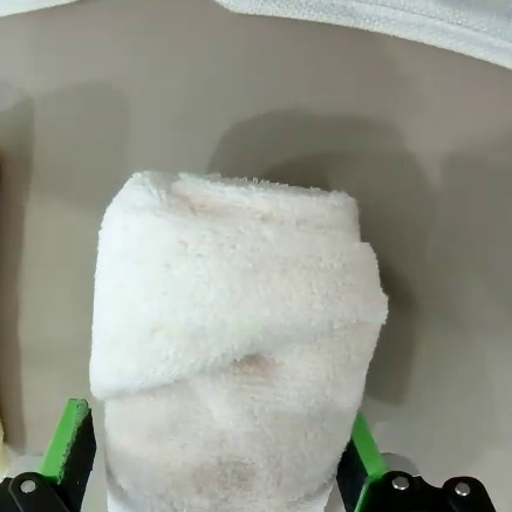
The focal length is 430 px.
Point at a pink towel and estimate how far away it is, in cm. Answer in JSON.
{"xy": [237, 304], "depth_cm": 8.6}
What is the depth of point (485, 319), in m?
0.122
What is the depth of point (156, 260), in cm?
8.7
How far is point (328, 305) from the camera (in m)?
0.088
